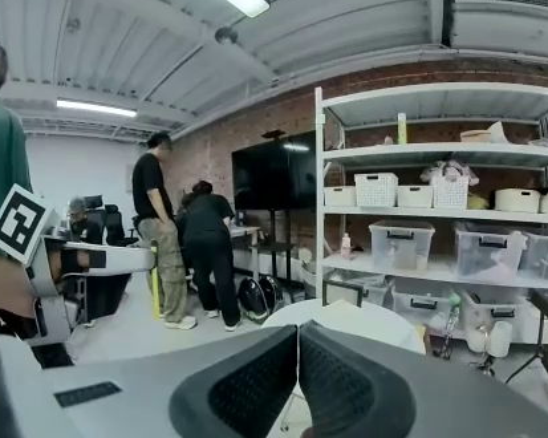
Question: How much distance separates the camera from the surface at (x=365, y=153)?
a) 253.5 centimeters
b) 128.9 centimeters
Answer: b

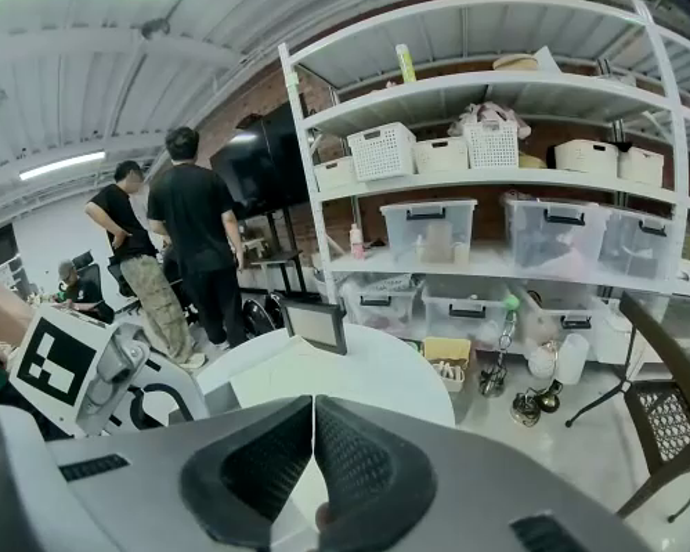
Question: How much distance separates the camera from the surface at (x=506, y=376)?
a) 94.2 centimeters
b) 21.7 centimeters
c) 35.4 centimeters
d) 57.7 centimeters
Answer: a

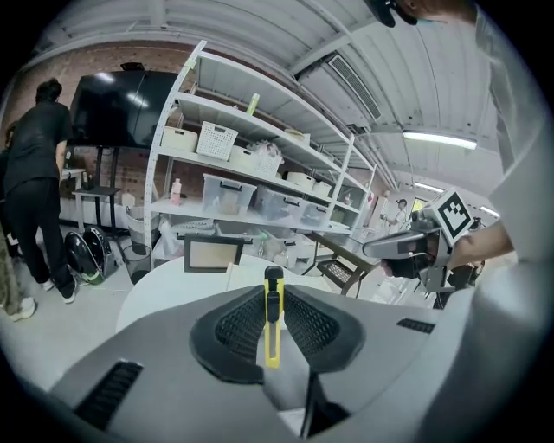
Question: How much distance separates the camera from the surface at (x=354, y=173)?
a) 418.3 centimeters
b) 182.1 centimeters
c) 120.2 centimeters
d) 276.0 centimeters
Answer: d

